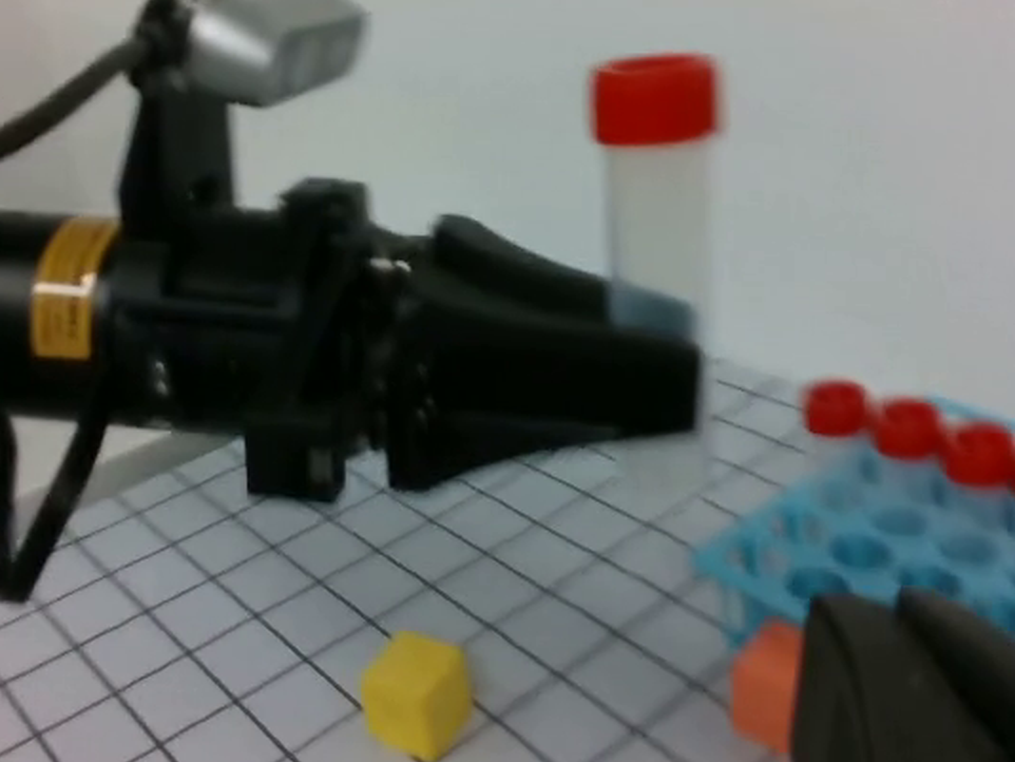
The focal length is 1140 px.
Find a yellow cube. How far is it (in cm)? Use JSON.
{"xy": [417, 696], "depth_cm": 44.2}
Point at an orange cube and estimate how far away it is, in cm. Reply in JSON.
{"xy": [766, 683], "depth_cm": 43.3}
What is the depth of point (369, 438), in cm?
27.0
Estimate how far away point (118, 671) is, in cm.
53.1
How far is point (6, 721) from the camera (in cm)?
51.3
